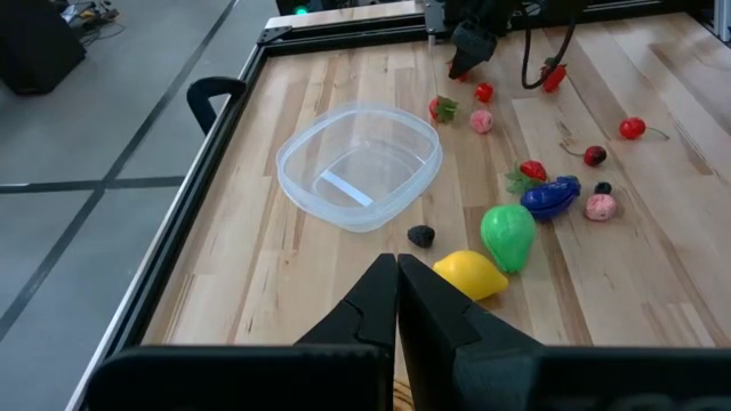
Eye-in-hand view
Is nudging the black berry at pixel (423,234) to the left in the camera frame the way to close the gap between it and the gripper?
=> Yes
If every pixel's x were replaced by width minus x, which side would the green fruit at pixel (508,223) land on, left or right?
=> Left
